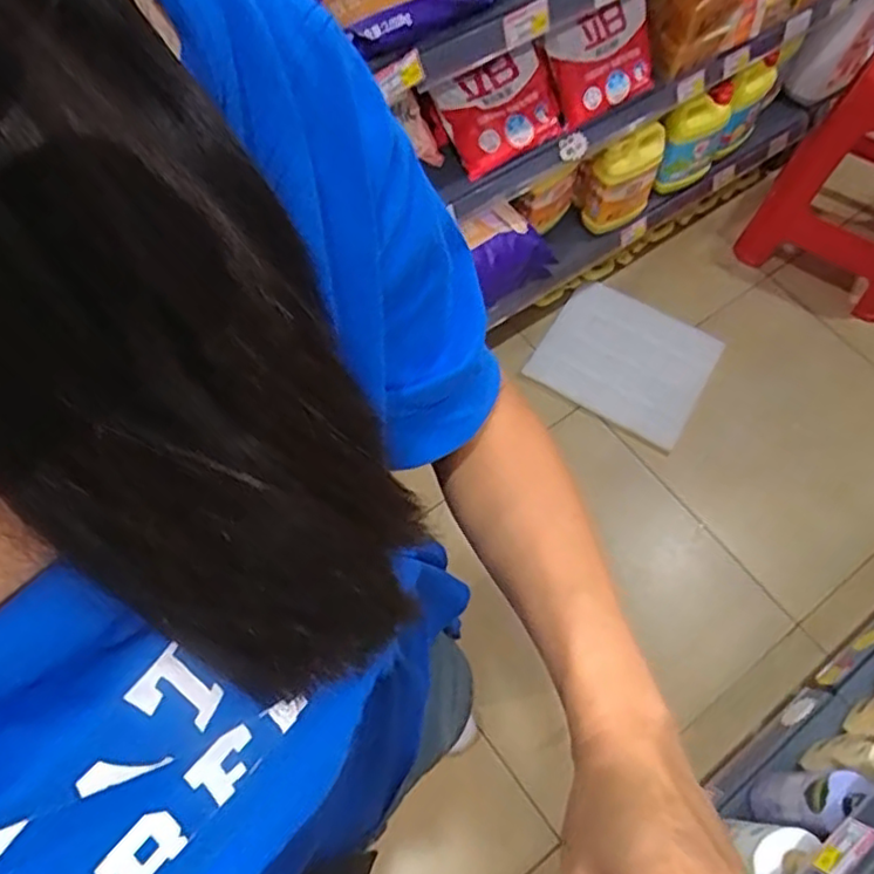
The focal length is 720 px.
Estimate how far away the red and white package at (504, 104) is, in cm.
123.8
